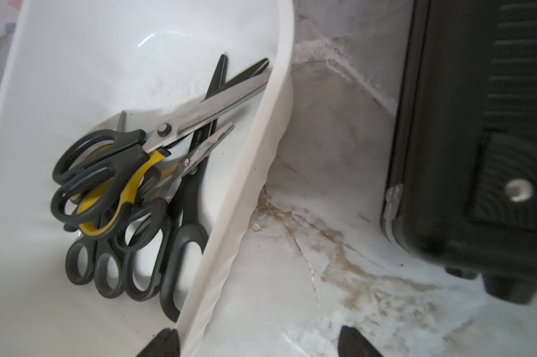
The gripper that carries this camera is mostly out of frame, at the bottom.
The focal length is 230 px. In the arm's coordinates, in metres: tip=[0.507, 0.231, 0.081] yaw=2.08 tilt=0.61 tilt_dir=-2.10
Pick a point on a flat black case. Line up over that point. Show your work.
Flat black case: at (509, 108)
Where the gripper would land: (292, 296)
Error right in the image ≈ 0.080 m
Error up in the image ≈ 0.077 m
Image right, in the arm's axes = (cos(yaw), sin(yaw)) = (cos(2.08), sin(2.08)) = (-0.487, 0.873)
Image up, in the arm's axes = (-sin(yaw), cos(yaw)) = (-0.873, -0.487)
Move = error right × image right + error up × image up = 0.080 × (-0.487, 0.873) + 0.077 × (-0.873, -0.487) = (-0.106, 0.032) m
New position = tip + move = (0.507, 0.231) + (-0.106, 0.032) = (0.401, 0.263) m
Length of the move = √((-0.106)² + 0.032²) = 0.111 m
Lined up before the move (within 0.02 m)? 0.111 ≥ 0.02, so no
